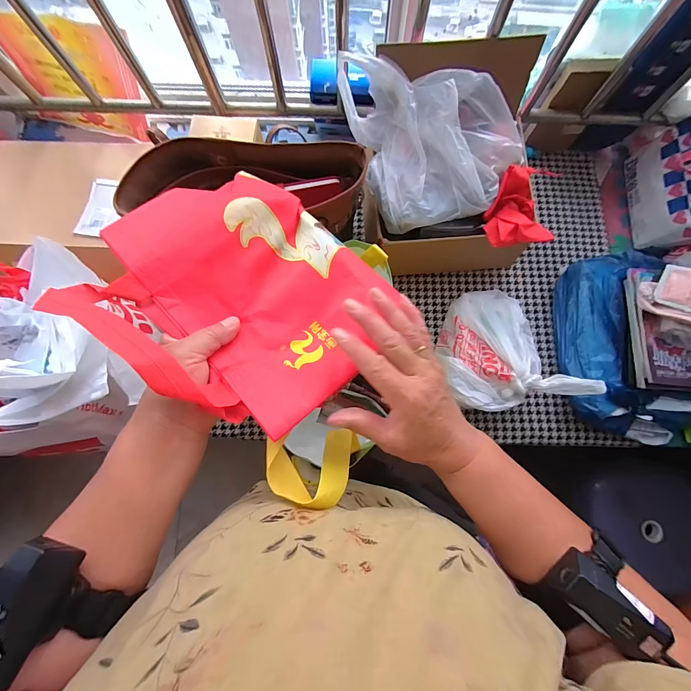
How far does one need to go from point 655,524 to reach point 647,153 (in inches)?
33.82

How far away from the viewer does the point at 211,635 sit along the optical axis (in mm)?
174

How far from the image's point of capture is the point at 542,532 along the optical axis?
269mm

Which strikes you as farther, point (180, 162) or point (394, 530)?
point (180, 162)

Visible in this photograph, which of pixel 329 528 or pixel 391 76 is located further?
pixel 391 76

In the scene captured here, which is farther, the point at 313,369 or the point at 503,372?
the point at 503,372

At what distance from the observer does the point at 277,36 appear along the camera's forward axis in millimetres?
666

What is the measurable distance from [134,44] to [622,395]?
1174mm

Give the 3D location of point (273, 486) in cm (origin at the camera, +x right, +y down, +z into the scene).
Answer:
(-5.7, 11.2, 27.0)

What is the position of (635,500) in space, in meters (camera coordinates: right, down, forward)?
(0.756, 0.403, 0.879)

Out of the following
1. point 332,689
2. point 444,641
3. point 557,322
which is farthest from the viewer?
point 557,322

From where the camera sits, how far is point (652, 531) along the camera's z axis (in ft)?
2.65

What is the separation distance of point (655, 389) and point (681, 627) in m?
0.53

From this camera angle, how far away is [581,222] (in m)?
0.78

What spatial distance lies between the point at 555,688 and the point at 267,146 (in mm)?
678

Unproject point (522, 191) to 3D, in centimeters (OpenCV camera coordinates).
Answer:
(31.1, -27.2, 59.4)

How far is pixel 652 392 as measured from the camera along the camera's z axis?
0.64 metres

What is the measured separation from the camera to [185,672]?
0.525 ft

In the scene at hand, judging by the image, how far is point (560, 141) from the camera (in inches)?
31.01

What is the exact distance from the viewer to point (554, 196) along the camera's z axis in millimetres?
791

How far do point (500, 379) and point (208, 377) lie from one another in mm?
521

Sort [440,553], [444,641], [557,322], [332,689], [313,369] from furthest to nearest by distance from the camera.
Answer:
[557,322] → [313,369] → [440,553] → [444,641] → [332,689]

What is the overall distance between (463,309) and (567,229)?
35.6cm
